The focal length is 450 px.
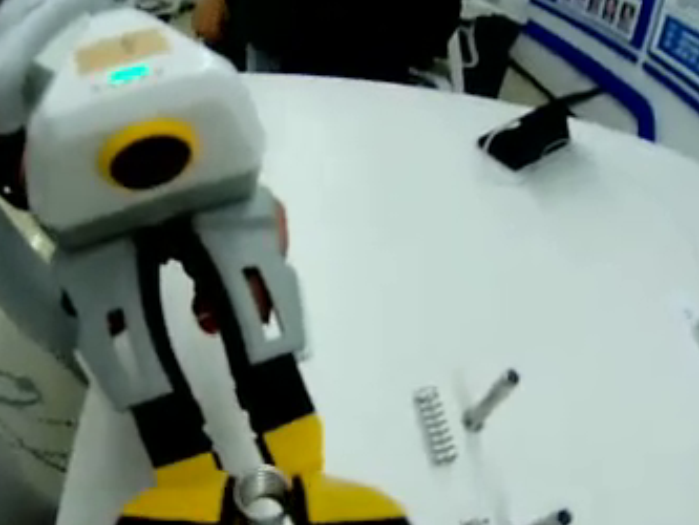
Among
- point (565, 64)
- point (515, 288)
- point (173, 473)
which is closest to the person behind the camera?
point (173, 473)

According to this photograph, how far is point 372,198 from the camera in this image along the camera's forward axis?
439 millimetres

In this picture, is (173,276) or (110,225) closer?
(110,225)

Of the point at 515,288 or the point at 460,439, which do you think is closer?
the point at 460,439

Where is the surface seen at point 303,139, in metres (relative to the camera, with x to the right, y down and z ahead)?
(-0.052, -0.145, 0.507)

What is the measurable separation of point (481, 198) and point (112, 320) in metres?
0.424

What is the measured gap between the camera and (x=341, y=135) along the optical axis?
1.734 ft

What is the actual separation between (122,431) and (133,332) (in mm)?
141

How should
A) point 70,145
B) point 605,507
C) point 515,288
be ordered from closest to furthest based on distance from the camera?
point 70,145 → point 605,507 → point 515,288

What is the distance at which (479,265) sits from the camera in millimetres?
394

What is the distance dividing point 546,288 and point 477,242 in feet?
0.267

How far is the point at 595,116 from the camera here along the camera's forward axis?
8.890ft

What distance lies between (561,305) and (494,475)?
18.5 cm

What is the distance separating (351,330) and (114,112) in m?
0.249

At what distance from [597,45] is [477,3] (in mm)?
1441

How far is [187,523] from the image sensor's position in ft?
0.233

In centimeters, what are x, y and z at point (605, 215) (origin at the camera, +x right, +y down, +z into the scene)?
(34.3, -6.1, 51.4)

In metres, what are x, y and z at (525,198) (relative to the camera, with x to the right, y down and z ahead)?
(0.214, -0.075, 0.498)

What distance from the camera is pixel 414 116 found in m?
0.608

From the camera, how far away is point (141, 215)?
5.18 inches

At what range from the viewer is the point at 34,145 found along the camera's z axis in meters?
0.085

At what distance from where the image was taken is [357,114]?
1.909 ft

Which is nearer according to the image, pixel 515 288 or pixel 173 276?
pixel 173 276
